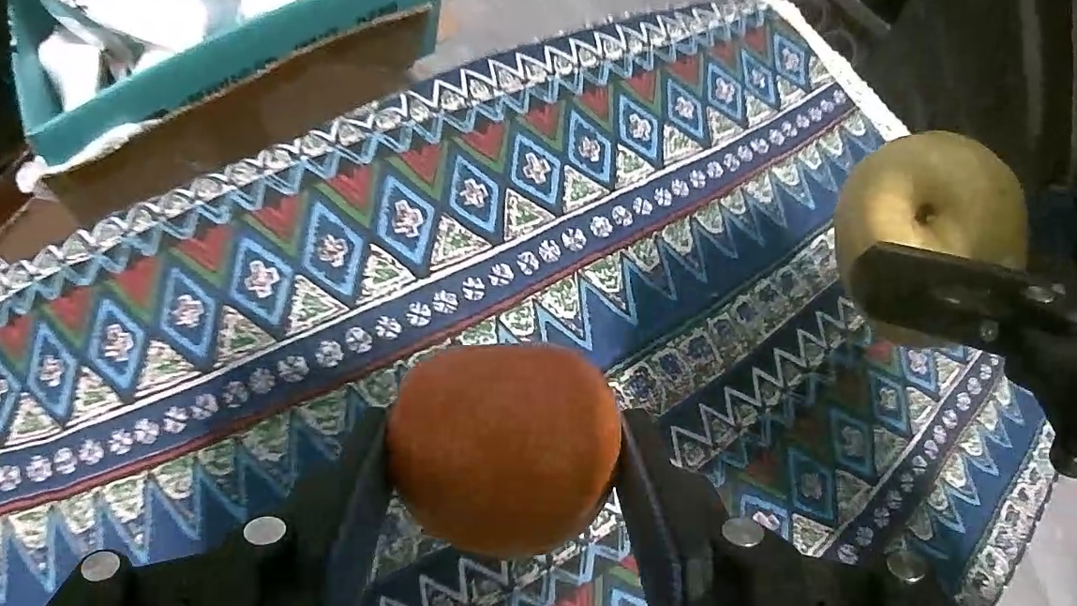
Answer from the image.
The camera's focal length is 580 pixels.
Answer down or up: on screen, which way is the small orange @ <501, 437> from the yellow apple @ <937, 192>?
down
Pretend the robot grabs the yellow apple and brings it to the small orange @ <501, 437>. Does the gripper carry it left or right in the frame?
left
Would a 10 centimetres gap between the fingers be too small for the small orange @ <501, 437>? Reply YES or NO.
NO
